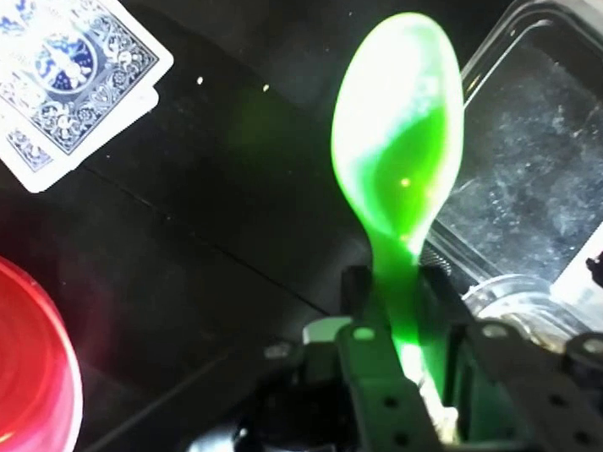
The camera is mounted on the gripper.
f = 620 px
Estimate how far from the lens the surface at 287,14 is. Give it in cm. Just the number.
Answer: 26.0
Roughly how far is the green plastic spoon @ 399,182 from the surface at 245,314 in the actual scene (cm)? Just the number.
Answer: 14.4
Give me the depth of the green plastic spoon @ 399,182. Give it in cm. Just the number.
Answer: 15.5
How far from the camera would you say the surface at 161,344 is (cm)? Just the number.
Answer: 27.5
